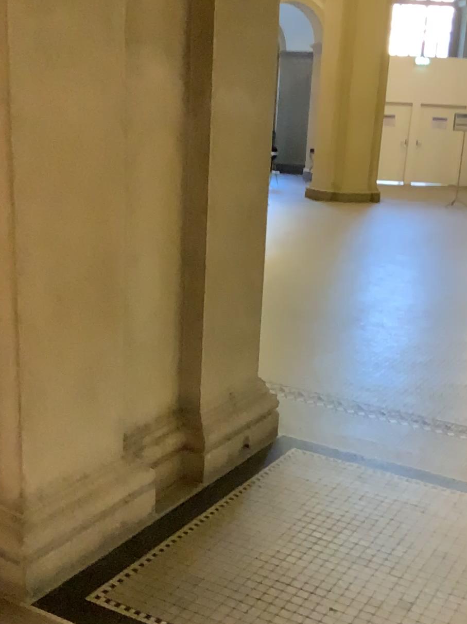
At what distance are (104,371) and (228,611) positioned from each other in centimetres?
96

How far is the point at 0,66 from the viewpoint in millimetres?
2354

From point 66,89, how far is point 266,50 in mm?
1263

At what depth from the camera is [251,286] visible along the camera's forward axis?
3.86m

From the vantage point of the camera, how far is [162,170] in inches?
127

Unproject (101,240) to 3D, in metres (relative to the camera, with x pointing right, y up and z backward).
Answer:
(-0.46, 0.25, -2.86)

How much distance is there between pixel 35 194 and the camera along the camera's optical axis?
2512mm

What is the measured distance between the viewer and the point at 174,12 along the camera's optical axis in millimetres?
3152

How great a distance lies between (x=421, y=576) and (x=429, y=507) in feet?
1.90

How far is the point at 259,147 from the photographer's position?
3655mm

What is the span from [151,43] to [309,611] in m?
2.07

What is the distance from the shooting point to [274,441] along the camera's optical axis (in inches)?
157

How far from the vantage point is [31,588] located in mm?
2645

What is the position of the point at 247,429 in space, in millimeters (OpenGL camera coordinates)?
(67, -556, -3837)

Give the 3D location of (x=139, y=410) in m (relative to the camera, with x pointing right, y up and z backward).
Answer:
(-0.37, -0.39, -3.25)

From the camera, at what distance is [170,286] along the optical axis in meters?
3.38
